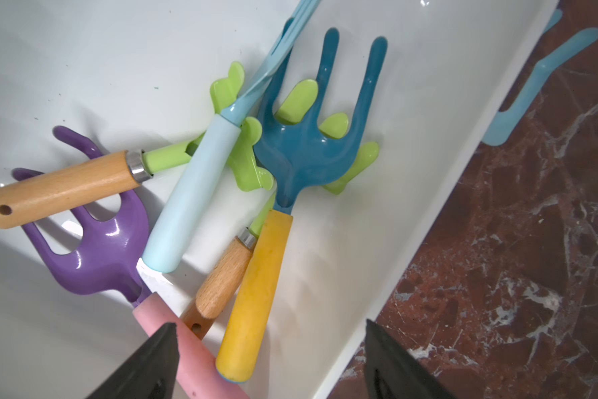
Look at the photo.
Q1. Estimate the distance between the fingertips and the wooden handle located at (19, 203). Tell me briefly.
A1. 15.5cm in a straight line.

Q2. Across and up/down, how far is the pink handle located at (200, 381) from where the TCP is pointing? Tell me briefly.
A2. I'd say 4.3cm left and 6.7cm down.

